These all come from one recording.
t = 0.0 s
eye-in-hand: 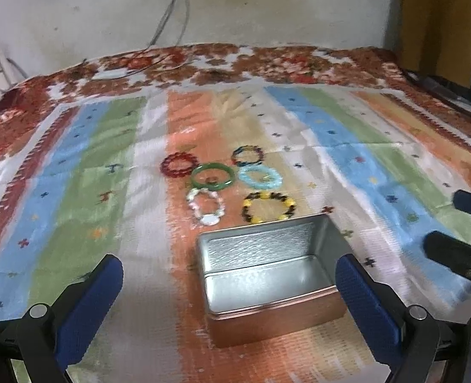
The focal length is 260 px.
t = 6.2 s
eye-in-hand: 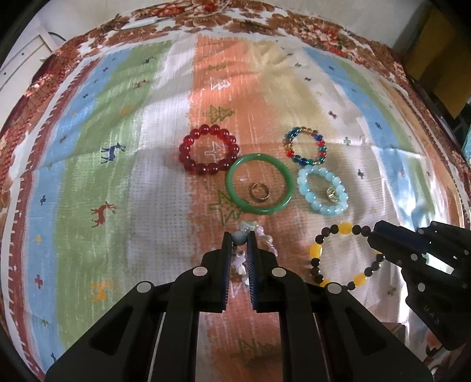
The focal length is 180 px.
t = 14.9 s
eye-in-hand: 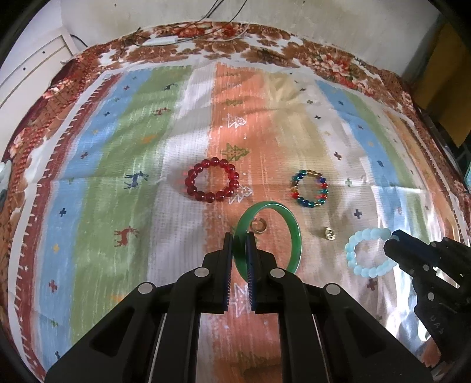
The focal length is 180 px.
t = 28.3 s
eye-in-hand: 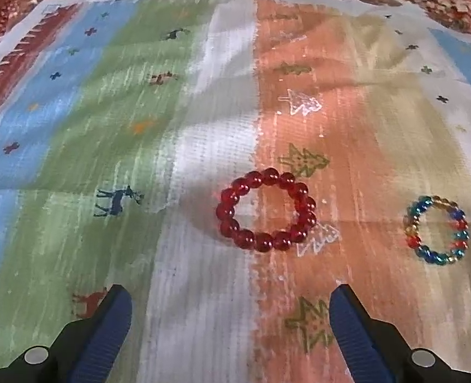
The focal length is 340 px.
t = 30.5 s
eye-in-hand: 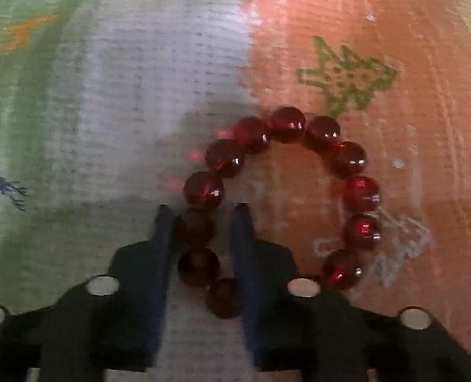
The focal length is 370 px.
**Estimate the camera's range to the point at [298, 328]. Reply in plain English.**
About 7 cm from the camera.

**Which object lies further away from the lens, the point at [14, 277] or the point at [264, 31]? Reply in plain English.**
It would be the point at [264, 31].

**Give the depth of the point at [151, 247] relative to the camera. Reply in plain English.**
10 cm.

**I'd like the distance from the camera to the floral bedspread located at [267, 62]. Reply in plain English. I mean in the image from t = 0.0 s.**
Looks like 98 cm.

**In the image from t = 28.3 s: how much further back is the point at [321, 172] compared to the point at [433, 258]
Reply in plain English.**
by 5 cm

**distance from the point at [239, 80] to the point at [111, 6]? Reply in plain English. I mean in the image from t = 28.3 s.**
It comes to 30 cm.

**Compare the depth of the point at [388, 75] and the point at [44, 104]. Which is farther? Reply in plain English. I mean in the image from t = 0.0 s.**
The more distant is the point at [388, 75].

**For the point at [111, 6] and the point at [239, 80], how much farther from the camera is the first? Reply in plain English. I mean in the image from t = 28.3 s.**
Roughly 12 cm.

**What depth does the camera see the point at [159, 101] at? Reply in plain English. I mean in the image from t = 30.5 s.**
I'd say 13 cm.

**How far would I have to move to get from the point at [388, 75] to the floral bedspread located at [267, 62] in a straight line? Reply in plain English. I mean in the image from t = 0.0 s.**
The distance is about 60 cm.

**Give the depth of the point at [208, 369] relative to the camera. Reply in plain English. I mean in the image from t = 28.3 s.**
The depth is 17 cm.

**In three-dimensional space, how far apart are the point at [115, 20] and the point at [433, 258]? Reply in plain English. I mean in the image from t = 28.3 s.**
Just about 49 cm.

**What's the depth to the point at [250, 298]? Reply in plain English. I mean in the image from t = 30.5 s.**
The depth is 8 cm.

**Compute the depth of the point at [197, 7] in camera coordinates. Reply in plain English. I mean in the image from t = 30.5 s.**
I'd estimate 14 cm.

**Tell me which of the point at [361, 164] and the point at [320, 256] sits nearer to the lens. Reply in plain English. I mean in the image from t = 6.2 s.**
The point at [320, 256] is the nearer one.

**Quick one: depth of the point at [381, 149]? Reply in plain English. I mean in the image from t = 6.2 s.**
Somewhere near 25 cm.

